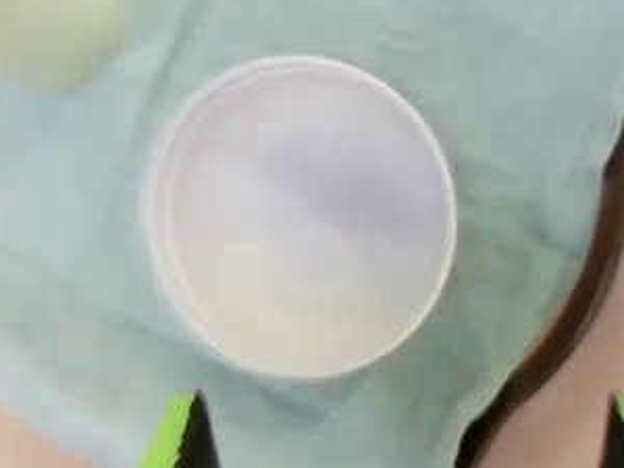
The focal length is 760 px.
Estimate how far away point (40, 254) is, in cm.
33.7
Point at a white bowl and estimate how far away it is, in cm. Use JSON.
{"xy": [300, 200], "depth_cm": 30.6}
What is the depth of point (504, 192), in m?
0.294
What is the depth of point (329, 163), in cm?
30.3
